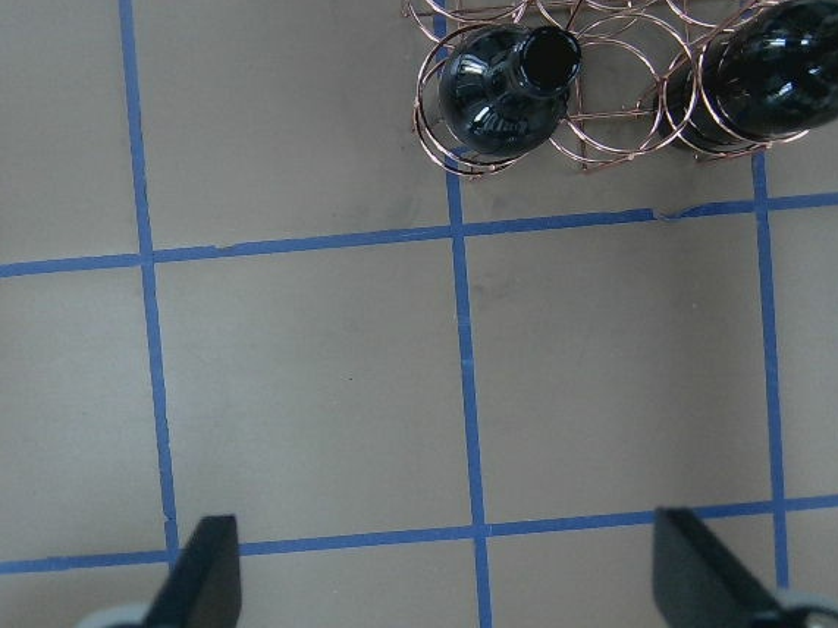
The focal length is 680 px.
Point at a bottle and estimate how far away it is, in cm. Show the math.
Pixel: (507, 113)
Edges: (444, 67), (567, 106)
Span in the image = √((567 − 444)² + (106 − 67)²) = 129 px
True span ≈ 7.0 cm
Depth = focal length × true span ÷ span in the image = 680 × 7.0 ÷ 129 = 36.9 cm
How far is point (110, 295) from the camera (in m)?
0.535
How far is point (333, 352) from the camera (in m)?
0.535
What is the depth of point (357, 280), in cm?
53.3
